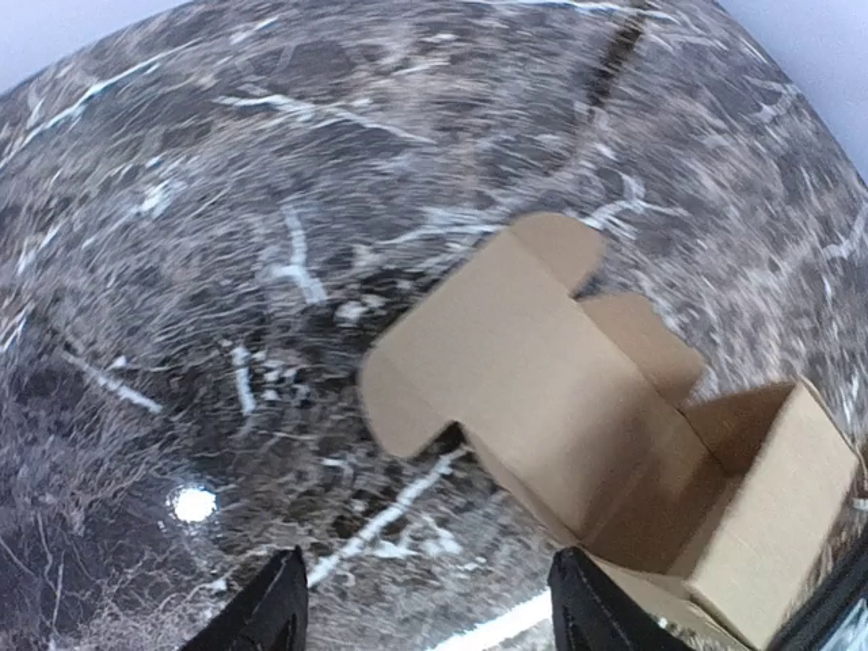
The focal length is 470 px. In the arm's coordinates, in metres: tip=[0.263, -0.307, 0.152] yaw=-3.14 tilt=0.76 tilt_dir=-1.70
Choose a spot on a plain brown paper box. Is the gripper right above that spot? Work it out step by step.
Plain brown paper box: pixel (703, 505)
Where the gripper would land: (397, 522)
Gap right in the image ≈ 0.187 m
Gap up in the image ≈ -0.007 m (measured in the arm's xy plane; from this camera angle, the point appears above the landing spot)
Image right, in the arm's axes = (cos(yaw), sin(yaw)) = (cos(-3.14), sin(-3.14)) = (-1.000, -0.002)
Image up, in the arm's axes = (-sin(yaw), cos(yaw)) = (0.002, -1.000)
Move = gap right · image right + gap up · image up = 0.187 · (-1.000, -0.002) + (-0.007) · (0.002, -1.000) = (-0.187, 0.007) m
New position = tip + move = (0.263, -0.307) + (-0.187, 0.007) = (0.076, -0.300) m
Length of the move = √((-0.187)² + 0.007²) = 0.187 m
Lined up (within 0.02 m)? 0.187 ≥ 0.02, so no
